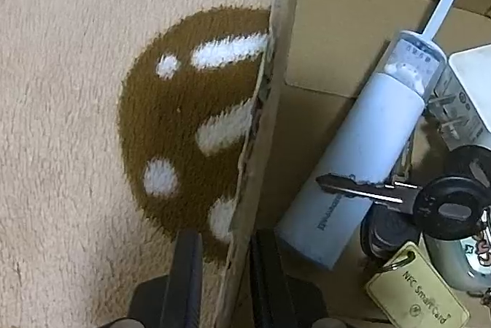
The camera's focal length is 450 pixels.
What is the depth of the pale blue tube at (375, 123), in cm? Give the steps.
Real span ~ 2.6 cm
Edges: (351, 108), (407, 142)
Apparent span = sqrt((407 - 351)**2 + (142 - 108)**2) = 66 px
Distance from the camera = focal length * real span / apparent span = 450 * 2.6 / 66 = 17.7 cm
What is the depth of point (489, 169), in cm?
15.0
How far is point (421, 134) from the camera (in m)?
0.19
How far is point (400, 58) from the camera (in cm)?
18.3
